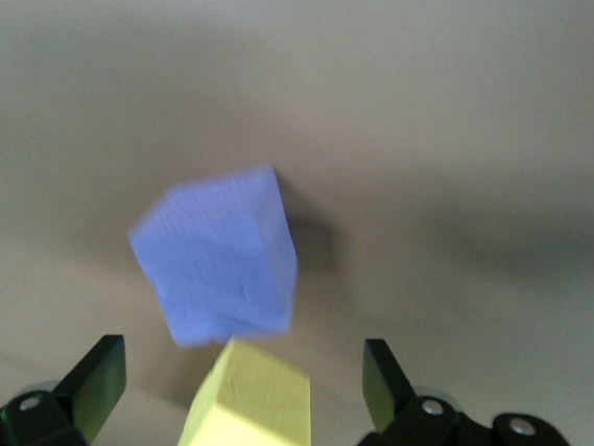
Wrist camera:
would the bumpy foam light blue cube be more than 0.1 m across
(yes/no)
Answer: No.
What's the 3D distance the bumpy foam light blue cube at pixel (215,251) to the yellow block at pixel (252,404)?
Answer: About 0.108 m.
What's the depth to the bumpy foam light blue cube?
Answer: About 0.170 m.
